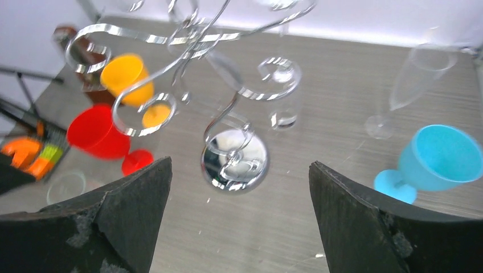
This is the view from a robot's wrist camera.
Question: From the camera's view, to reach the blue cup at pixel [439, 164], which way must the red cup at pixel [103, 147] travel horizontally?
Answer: right

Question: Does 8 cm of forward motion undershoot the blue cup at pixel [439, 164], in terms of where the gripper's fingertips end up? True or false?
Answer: true

